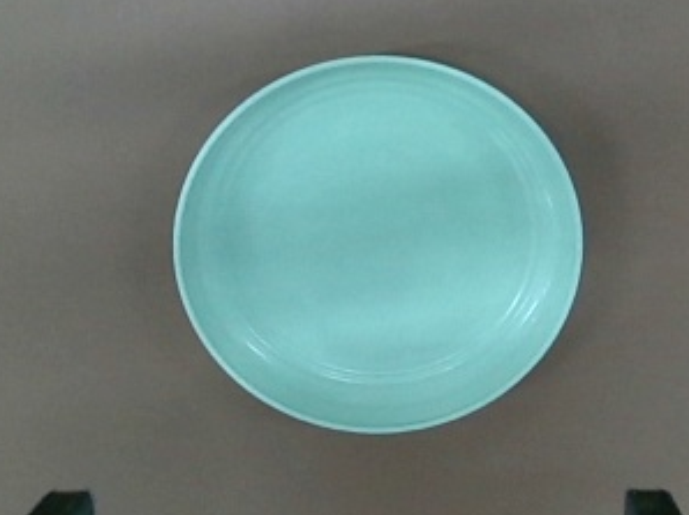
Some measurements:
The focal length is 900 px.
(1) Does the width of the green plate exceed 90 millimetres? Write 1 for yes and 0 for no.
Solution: 1
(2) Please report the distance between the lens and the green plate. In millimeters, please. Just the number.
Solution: 451
